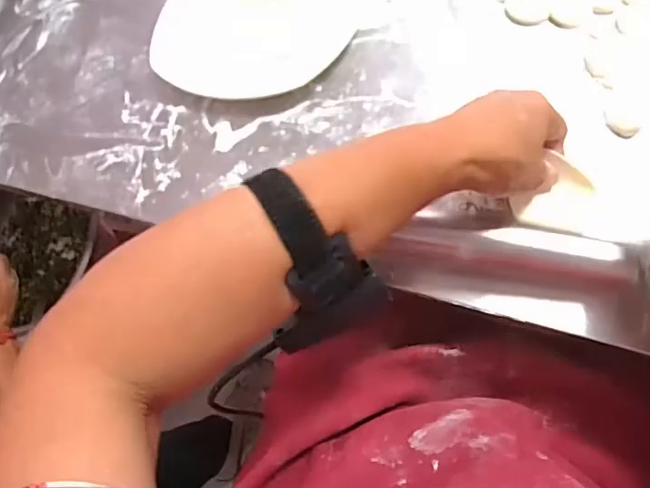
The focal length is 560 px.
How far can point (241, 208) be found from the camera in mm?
245

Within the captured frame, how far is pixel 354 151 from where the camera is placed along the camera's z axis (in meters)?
0.268

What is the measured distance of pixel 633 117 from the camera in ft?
1.267

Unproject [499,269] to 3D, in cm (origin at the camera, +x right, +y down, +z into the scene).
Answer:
(10.9, 1.5, 34.0)

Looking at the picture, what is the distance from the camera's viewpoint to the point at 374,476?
344 mm

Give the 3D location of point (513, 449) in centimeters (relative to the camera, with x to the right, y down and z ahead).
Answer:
(12.2, 13.6, 33.6)

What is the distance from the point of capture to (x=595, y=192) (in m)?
0.367

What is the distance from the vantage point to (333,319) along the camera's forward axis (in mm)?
320

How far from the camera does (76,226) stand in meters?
0.763

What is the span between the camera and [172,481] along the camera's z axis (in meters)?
1.294

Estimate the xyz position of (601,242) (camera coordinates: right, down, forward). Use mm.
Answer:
(191, -4, 357)

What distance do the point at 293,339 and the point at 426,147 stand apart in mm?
129

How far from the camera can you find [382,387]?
1.362 ft
